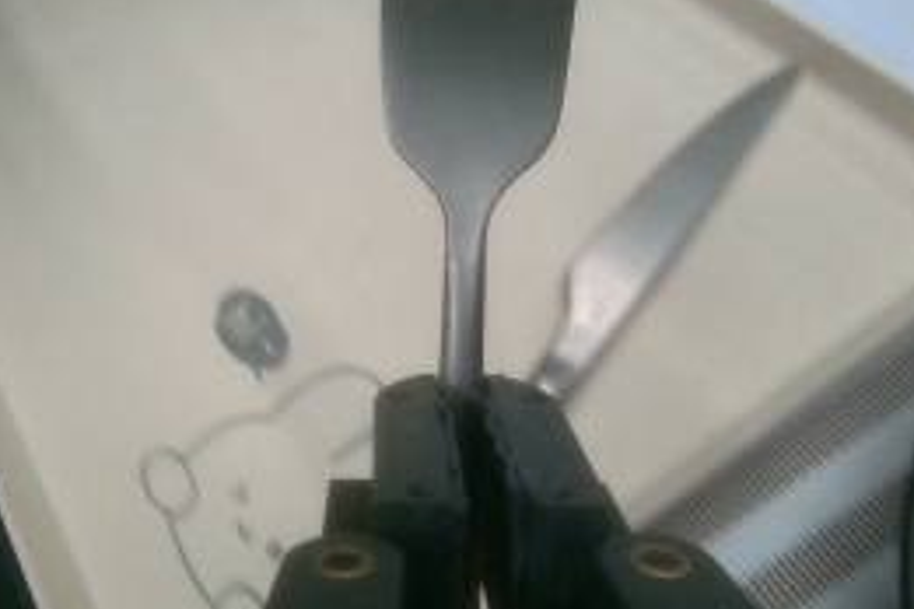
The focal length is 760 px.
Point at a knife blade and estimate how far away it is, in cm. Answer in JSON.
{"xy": [618, 271], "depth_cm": 20.6}
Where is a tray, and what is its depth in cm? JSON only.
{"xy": [162, 211], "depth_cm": 25.5}
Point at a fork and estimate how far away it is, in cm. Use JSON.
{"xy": [478, 29], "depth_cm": 9.0}
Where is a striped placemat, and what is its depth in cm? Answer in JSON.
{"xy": [796, 512], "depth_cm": 17.6}
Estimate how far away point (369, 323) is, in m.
0.220
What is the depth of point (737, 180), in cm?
21.2
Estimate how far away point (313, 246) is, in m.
0.235
